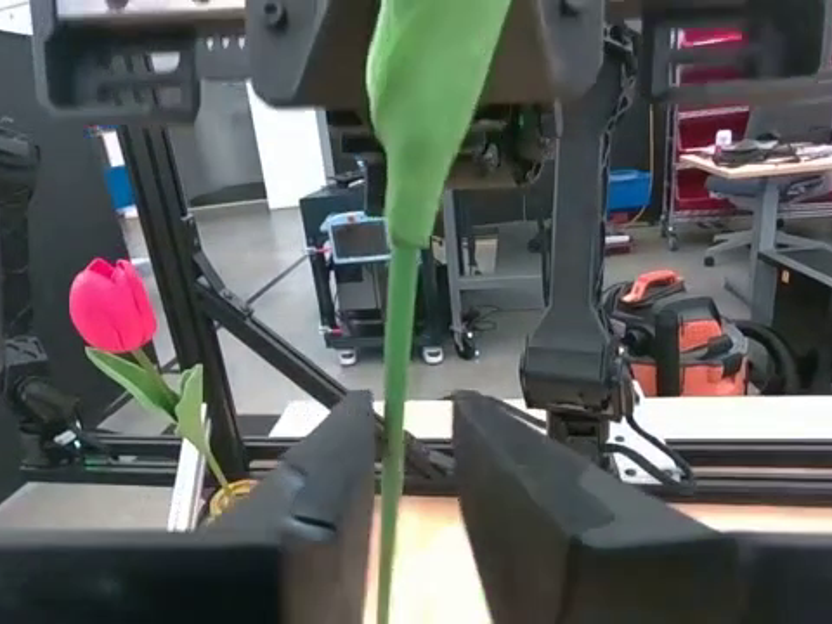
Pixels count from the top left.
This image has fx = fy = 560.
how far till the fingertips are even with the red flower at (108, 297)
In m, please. 0.153
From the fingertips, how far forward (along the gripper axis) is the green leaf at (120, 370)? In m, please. 0.179
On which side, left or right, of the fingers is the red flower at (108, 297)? left
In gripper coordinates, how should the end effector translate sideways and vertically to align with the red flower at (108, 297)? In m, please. 0.131 left, 0.029 down
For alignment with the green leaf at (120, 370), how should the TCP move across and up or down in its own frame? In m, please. 0.144 left, 0.079 down
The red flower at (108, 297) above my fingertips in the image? yes
